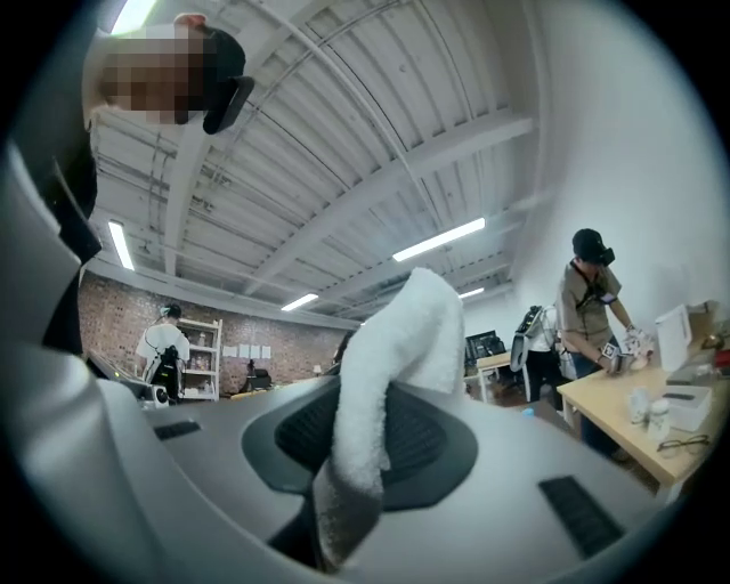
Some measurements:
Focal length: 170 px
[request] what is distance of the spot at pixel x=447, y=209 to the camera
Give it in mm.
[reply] About 2327 mm from the camera.
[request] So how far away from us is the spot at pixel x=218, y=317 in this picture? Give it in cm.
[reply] About 319.4 cm.
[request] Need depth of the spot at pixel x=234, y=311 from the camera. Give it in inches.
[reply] Looks like 139.4 in.
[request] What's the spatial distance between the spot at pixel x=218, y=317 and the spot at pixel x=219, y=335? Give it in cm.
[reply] Roughly 81.7 cm.
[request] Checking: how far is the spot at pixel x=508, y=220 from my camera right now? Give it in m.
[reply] The spot at pixel x=508, y=220 sits about 2.328 m away.
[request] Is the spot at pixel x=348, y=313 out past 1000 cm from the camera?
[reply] no
